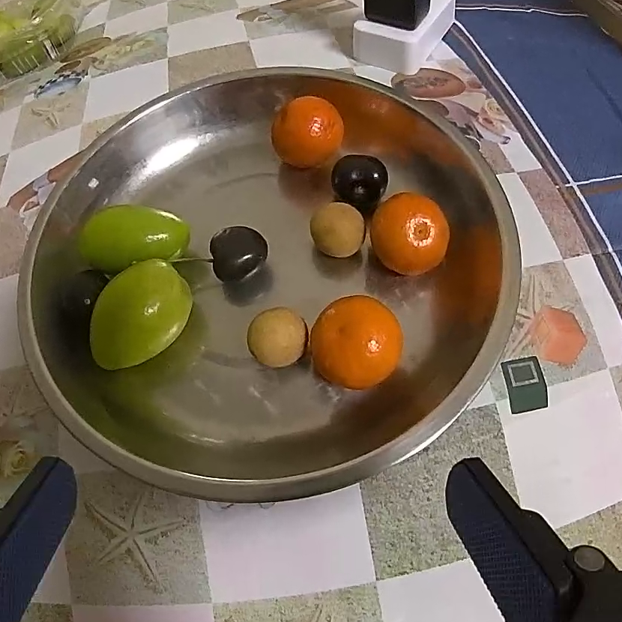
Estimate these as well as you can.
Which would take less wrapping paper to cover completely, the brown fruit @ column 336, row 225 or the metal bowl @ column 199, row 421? The brown fruit
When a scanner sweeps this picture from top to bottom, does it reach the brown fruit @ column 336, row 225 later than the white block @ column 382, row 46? Yes
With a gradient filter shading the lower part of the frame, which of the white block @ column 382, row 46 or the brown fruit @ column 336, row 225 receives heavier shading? The brown fruit
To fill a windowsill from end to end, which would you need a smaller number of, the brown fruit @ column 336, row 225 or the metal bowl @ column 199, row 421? The metal bowl
